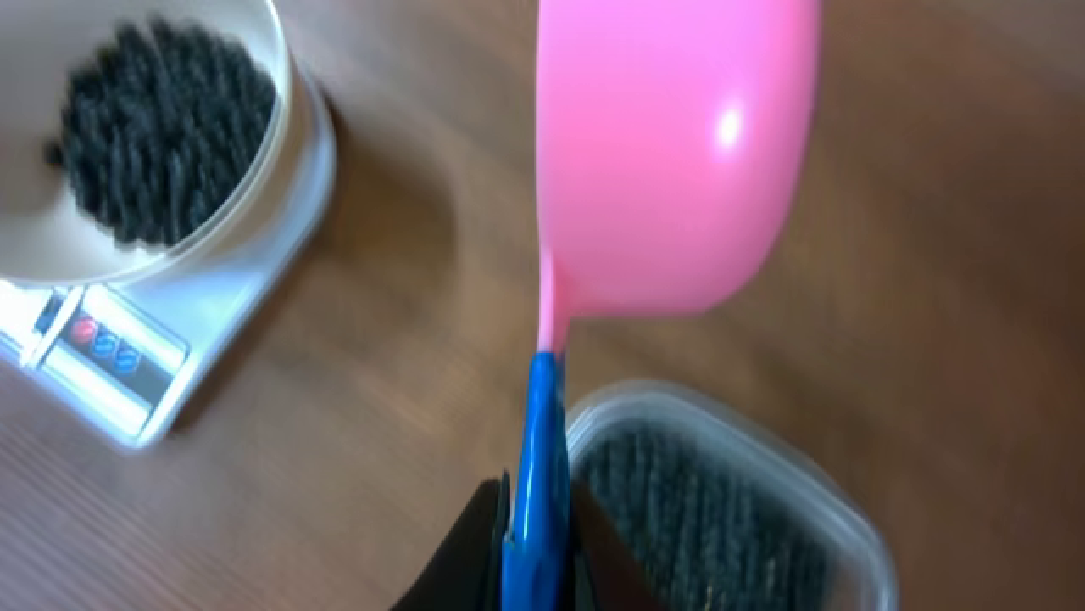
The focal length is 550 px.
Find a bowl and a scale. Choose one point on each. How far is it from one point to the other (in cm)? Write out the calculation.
Bowl: pixel (58, 252), depth ≈ 25.2 cm
Scale: pixel (119, 347), depth ≈ 28.6 cm
Difference in the image plane ≈ 4.7 cm
Depth difference = 28.6 - 25.2 = 3.4 cm
Distance = √(difference in the image plane² + depth difference²) = √(4.7² + 3.4²) = 5.8 cm
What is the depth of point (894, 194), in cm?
32.0
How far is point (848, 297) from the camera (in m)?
0.314
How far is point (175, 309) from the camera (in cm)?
28.5
